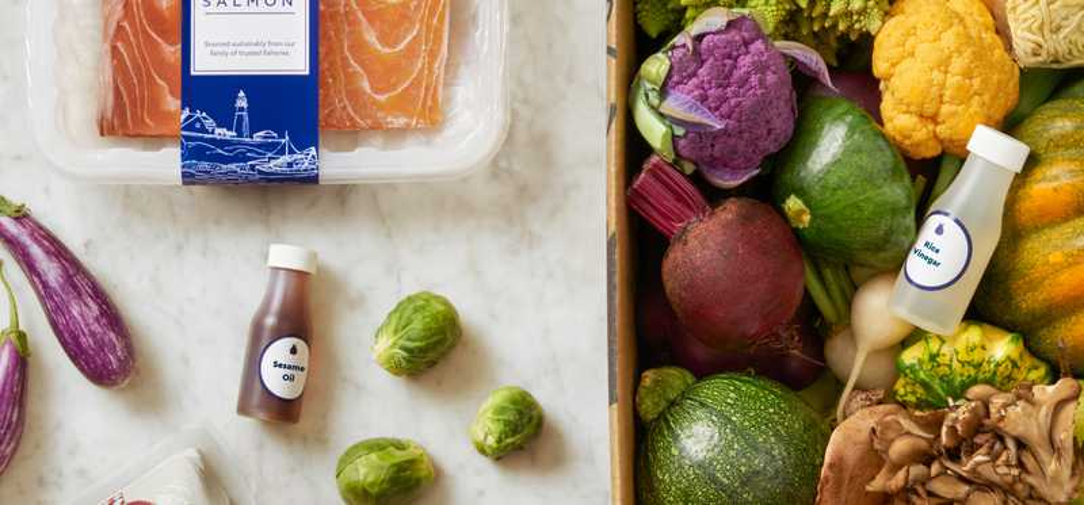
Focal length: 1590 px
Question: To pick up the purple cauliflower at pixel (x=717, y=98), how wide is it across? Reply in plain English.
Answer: Approximately 6.5 centimetres.

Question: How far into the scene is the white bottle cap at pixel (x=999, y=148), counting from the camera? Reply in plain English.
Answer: It's about 63.6 centimetres away.

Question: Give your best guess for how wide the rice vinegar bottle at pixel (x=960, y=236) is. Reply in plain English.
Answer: Probably around 3.0 centimetres.

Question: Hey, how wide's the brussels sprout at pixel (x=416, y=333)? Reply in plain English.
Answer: Around 2.8 centimetres, I'd say.

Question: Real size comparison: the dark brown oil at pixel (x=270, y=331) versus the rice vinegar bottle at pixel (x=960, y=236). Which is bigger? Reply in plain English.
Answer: The rice vinegar bottle is physically larger.

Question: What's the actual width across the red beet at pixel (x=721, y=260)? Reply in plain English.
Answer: I'd estimate 5.8 centimetres.

